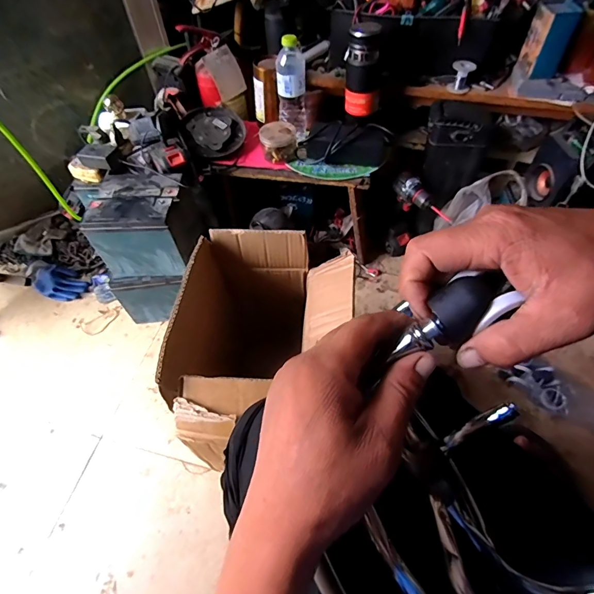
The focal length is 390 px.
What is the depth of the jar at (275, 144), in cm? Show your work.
Opposite edges: (279, 120), (279, 163)
Physical size ~ 10.2 cm
Size in pixels = 163 - 120 = 43 px
Depth = focal length * physical size / size in pixels = 390 * 10.2 / 43 = 92.5 cm
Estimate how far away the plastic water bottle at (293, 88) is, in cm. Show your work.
Opposite edges: (295, 35), (297, 141)
Physical size ~ 24.2 cm
Size in pixels = sqrt((297 - 295)**2 + (141 - 35)**2) = 106 px
Depth = focal length * physical size / size in pixels = 390 * 24.2 / 106 = 89.0 cm
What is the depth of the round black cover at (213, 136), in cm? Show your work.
Opposite edges: (181, 133), (246, 133)
Physical size ~ 16.1 cm
Size in pixels = 246 - 181 = 65 px
Depth = focal length * physical size / size in pixels = 390 * 16.1 / 65 = 96.6 cm
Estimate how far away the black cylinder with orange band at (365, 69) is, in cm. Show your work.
Opposite edges: (364, 21), (360, 117)
Physical size ~ 21.2 cm
Size in pixels = sqrt((364 - 360)**2 + (117 - 21)**2) = 96 px
Depth = focal length * physical size / size in pixels = 390 * 21.2 / 96 = 86.1 cm
